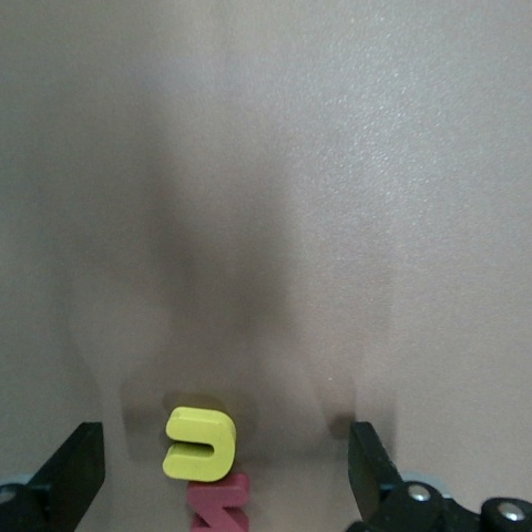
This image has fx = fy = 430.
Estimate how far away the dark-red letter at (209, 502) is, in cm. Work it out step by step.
Real span ~ 2.2 cm
Edges: (187, 502), (248, 502)
Span in the image = 248 - 187 = 61 px
Distance from the camera = focal length * real span / span in the image = 430 * 2.2 / 61 = 15.5 cm
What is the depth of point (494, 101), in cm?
13.1
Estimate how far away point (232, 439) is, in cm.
14.7
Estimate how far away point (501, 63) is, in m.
0.129
